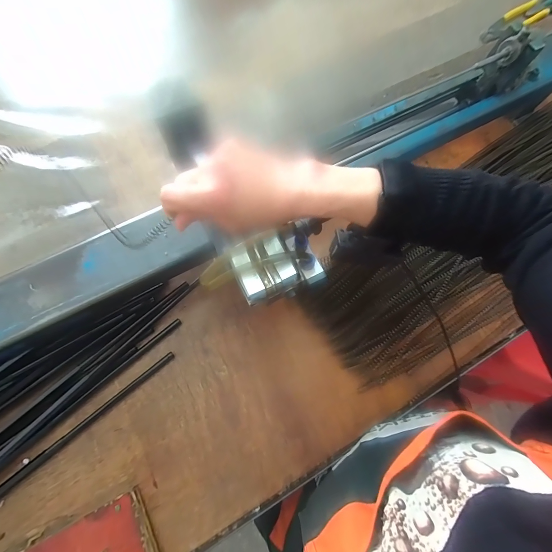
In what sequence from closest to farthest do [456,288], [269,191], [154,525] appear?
1. [269,191]
2. [154,525]
3. [456,288]

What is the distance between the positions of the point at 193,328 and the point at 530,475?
0.355 meters

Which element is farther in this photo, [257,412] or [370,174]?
[257,412]

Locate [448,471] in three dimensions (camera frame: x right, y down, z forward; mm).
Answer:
(113, 129, 186)

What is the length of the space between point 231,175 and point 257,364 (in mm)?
257

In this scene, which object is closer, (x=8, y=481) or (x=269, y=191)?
(x=269, y=191)

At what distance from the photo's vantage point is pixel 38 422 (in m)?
0.358

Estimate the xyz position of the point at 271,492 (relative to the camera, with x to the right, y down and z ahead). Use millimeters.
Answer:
(-5, 266, 346)

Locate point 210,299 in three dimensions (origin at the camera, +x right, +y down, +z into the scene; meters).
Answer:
(-0.094, 0.034, 0.406)

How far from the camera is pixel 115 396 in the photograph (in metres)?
0.373

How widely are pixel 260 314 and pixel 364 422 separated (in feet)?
0.648

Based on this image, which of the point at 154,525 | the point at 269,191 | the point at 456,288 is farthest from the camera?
the point at 456,288

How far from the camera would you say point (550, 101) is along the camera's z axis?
51.8cm

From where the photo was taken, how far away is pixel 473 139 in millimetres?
480

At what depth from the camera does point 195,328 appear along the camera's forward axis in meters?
0.396

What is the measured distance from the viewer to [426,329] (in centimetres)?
39.4

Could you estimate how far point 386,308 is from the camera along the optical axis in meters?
0.391

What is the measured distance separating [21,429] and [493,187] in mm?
578

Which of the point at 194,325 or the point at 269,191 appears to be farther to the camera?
the point at 194,325

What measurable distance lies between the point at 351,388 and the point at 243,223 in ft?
0.879

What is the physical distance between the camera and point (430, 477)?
0.633 feet

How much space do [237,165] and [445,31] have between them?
63.1cm

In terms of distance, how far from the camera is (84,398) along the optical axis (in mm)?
370
